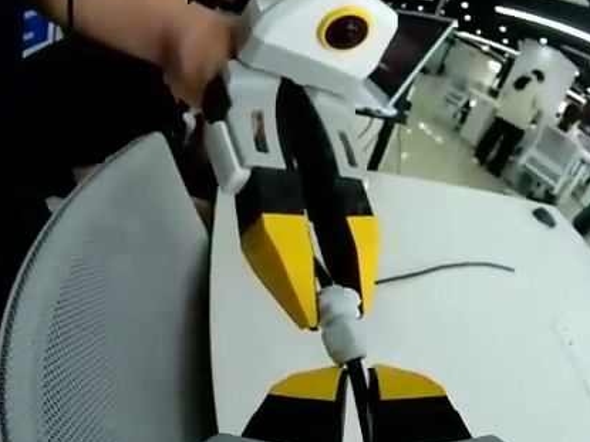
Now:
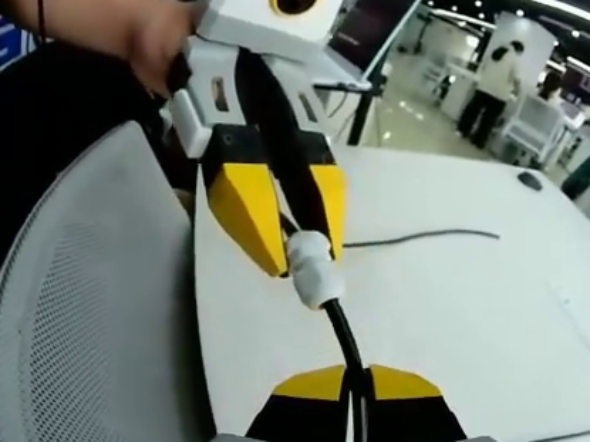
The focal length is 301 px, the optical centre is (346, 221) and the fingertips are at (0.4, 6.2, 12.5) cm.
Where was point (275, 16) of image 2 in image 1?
[322, 49]
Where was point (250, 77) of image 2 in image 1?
[292, 112]
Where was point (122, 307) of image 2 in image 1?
[137, 315]
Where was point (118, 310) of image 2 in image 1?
[132, 318]
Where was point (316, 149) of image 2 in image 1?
[354, 197]
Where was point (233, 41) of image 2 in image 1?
[276, 71]
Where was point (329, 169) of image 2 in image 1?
[365, 220]
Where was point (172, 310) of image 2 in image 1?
[185, 318]
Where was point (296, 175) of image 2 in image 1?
[332, 224]
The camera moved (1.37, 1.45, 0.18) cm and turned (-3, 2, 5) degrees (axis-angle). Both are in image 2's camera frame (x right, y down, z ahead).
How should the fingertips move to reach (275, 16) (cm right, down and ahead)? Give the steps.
Same point in image 1: (322, 49)
Lens distortion: too large to triangulate
Depth by eye: about 13.5 cm
Right of the camera: about -4.0 cm
Down from the camera: about -11.3 cm
From the fingertips = (right, down, depth) - fingertips = (-4.0, -11.3, 13.5) - (0.4, 6.2, 12.5) = (-4.4, -17.5, 1.0) cm
Between the fingers? no
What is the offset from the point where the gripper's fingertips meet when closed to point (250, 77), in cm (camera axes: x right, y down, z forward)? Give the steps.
Same point in image 1: (292, 112)
Lens distortion: too large to triangulate
Depth by eye: about 15.5 cm
Right of the camera: about -5.6 cm
Down from the camera: about -8.4 cm
From the fingertips = (right, down, depth) - fingertips = (-5.6, -8.4, 15.5) - (0.4, 6.2, 12.5) = (-6.0, -14.6, 3.0) cm
Between the fingers? no
